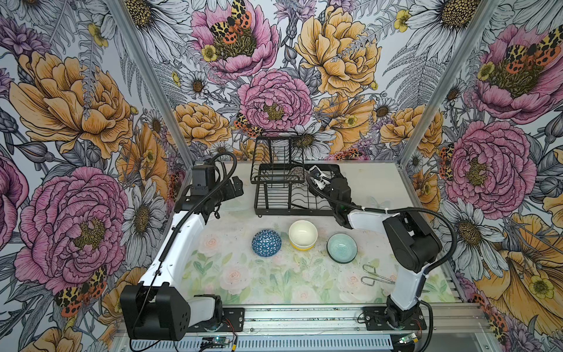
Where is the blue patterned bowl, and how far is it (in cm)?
(266, 243), 92.2 cm
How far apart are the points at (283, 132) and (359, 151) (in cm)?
44.4
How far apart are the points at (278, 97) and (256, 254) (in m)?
0.673
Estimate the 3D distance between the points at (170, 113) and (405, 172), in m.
1.252
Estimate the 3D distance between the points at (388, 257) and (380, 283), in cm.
11.6
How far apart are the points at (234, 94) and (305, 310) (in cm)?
91.0
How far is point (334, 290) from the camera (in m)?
0.821
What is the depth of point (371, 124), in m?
1.098
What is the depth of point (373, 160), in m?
1.294
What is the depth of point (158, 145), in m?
0.972
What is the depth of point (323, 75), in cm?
92.1
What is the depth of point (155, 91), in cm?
92.3
